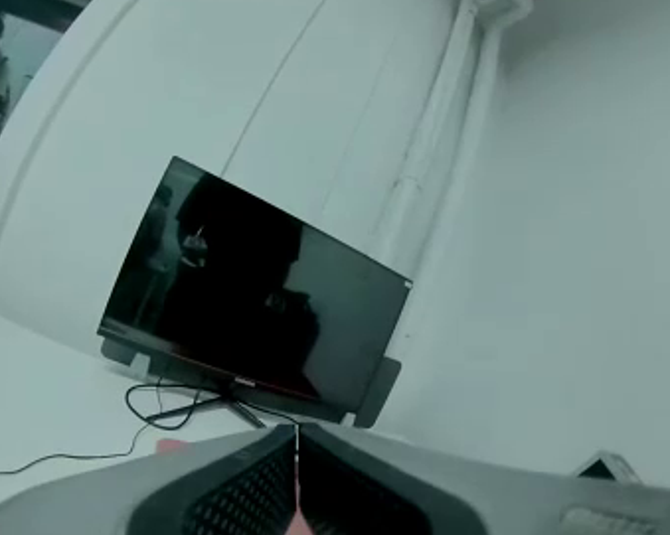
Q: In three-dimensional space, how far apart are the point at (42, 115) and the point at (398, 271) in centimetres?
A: Approximately 115.5 cm.
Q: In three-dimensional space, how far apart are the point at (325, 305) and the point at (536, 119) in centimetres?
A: Approximately 132.6 cm.
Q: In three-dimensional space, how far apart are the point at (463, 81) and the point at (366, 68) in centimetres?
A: Approximately 53.9 cm.
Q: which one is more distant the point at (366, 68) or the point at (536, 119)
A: the point at (536, 119)
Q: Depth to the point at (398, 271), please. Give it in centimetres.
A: About 105.0 cm from the camera.
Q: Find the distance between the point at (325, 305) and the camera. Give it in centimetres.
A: Its depth is about 65.9 cm.
